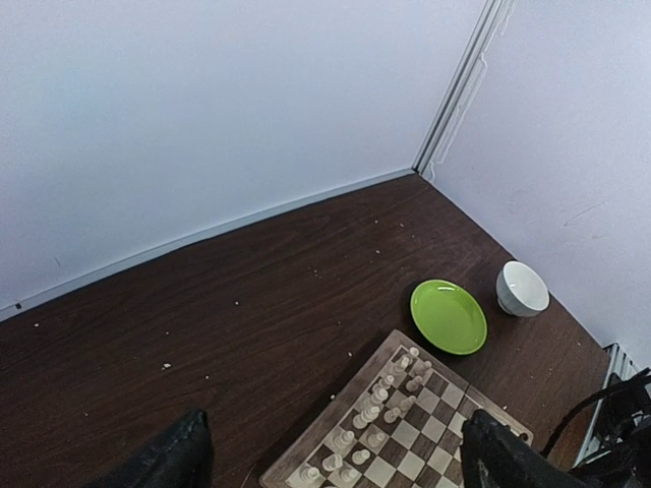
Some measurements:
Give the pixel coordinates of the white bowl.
(522, 288)

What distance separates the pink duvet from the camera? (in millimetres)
not in frame

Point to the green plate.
(448, 317)

